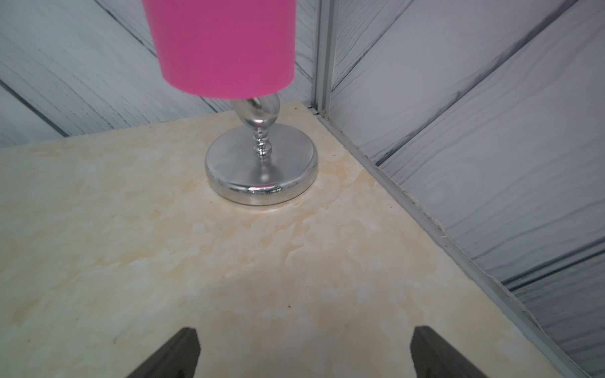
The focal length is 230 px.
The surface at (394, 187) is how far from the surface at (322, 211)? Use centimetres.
about 15.6 centimetres
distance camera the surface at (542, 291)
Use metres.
about 0.217 metres
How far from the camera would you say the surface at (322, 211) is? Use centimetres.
about 23.9 centimetres
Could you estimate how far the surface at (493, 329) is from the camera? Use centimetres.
about 16.2 centimetres
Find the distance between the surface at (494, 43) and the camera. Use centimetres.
about 21.9 centimetres
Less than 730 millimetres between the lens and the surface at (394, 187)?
yes
